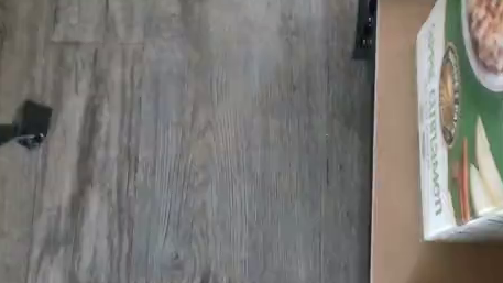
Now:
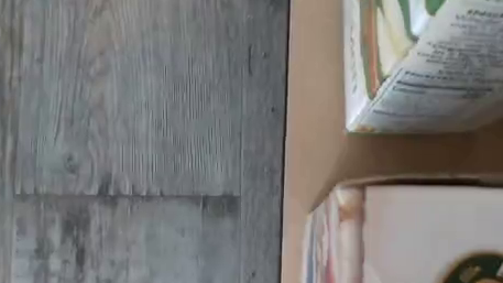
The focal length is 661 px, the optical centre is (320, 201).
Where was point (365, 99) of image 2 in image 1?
[453, 224]
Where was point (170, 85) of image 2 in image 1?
[260, 193]
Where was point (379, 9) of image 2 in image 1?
[473, 166]
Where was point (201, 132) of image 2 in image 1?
[287, 233]
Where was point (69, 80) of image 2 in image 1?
[176, 190]
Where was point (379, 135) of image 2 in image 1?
[450, 243]
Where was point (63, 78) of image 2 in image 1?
[171, 189]
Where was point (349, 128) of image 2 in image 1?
[427, 238]
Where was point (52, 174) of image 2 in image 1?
[161, 270]
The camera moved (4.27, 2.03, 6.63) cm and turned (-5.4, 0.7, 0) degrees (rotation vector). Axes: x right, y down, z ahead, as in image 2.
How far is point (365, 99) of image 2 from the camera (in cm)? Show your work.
Same point in image 1: (453, 224)
Lens distortion: small
With the camera's turn undone = (453, 224) rotated by (5.4, -0.7, 0) degrees = (445, 162)
Disparity in x = 445 - 365 = 80 px
Pixels from centre = 445 - 320 = 125 px
Depth = (focal length * move right - pixels from centre * move ahead) / disparity = (661 * 4.27 - 125 * 6.63) / 80 = (2822.47 - 828.75) / 80 = 1993.72 / 80 = 24.9 cm
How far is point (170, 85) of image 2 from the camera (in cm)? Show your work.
Same point in image 1: (260, 193)
Lens distortion: small
With the camera's turn undone = (260, 193) rotated by (5.4, -0.7, 0) degrees = (251, 130)
Disparity in x = 251 - 170 = 81 px
Pixels from centre = 251 - 320 = -69 px
Depth = (focal length * move right - pixels from centre * move ahead) / disparity = (661 * 4.27 - (-69) * 6.63) / 81 = (2822.47 - (-457.47)) / 81 = 3279.94 / 81 = 40.5 cm
